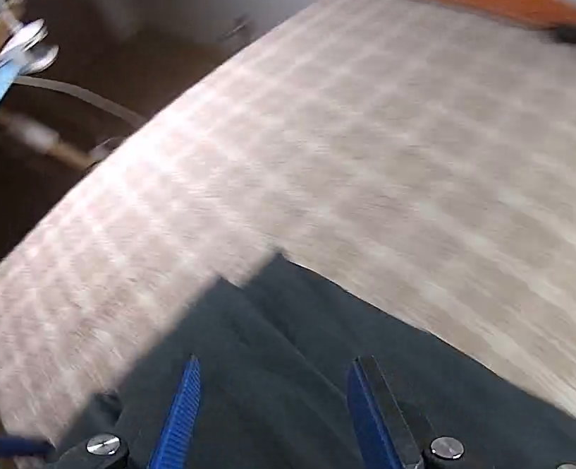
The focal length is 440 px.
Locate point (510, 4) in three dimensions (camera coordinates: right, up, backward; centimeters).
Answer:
(22.8, 23.2, -35.9)

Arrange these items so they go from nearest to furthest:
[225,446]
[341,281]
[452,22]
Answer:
[225,446] → [341,281] → [452,22]

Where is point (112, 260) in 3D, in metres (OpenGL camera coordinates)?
(-0.122, -0.018, -0.288)

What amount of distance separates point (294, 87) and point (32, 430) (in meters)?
0.323

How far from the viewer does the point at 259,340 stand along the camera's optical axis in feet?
0.730

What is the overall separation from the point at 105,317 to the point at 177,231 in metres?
0.075

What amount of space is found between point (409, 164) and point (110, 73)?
1.289m

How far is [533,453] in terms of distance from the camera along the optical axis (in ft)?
0.487

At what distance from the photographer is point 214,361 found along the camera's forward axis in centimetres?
22.0

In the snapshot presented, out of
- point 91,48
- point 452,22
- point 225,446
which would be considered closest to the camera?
point 225,446

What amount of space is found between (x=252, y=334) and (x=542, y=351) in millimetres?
148

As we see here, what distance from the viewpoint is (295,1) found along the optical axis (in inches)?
25.03

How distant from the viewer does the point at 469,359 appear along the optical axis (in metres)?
0.185

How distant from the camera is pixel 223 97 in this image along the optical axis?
1.228ft

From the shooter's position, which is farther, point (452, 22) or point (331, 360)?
point (452, 22)

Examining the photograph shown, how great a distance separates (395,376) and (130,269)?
0.600ft

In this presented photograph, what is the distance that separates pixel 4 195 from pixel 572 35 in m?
1.429

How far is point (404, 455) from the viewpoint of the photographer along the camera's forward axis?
0.075 m

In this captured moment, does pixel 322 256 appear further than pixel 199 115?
No

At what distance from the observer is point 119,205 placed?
0.323 meters

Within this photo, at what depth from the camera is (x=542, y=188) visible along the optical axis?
22.9 centimetres

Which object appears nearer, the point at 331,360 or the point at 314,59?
the point at 331,360

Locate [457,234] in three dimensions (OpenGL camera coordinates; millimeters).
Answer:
(93, 0, -228)
